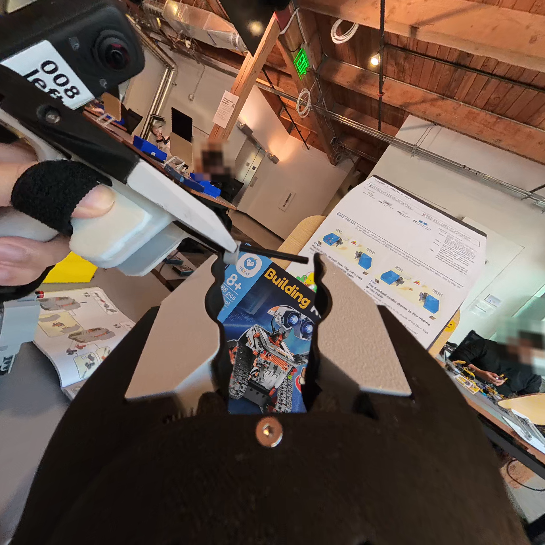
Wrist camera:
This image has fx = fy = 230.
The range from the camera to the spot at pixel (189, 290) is 10 centimetres.
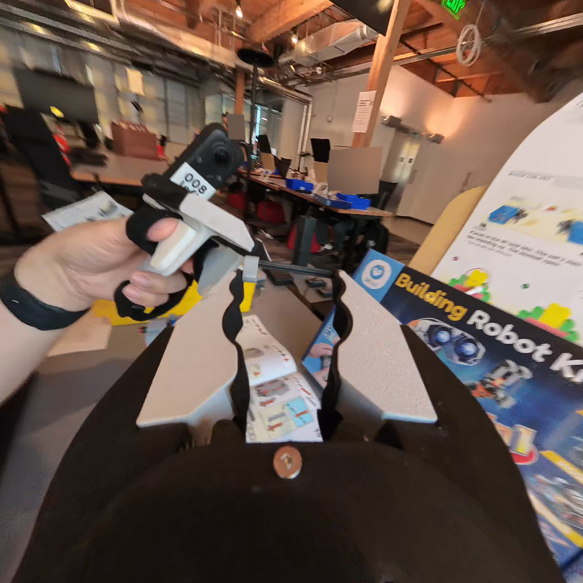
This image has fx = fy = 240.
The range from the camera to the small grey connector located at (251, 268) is 14 centimetres.
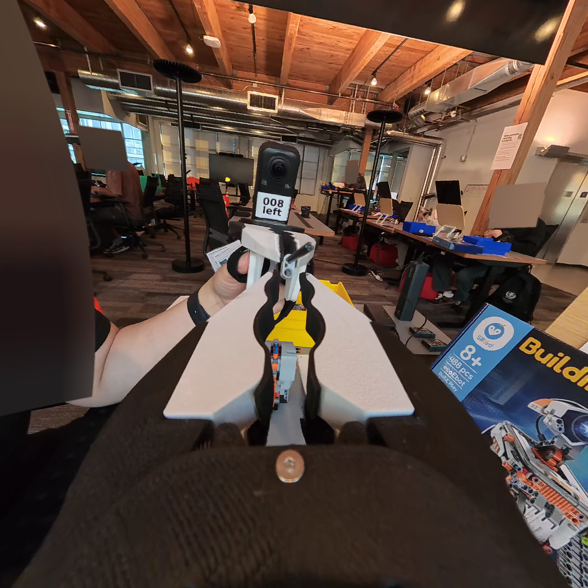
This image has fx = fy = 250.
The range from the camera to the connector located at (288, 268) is 16 centimetres.
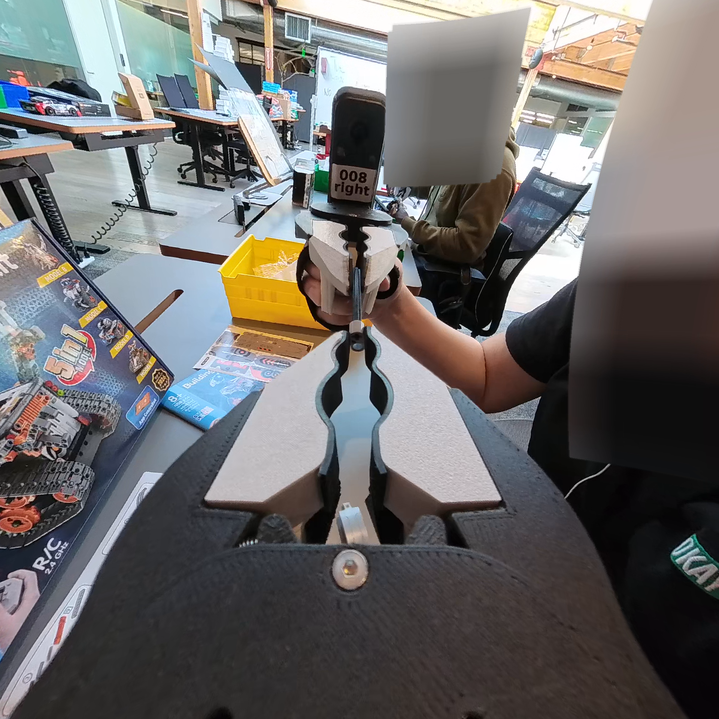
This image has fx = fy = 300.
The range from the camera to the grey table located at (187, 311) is 60 centimetres.
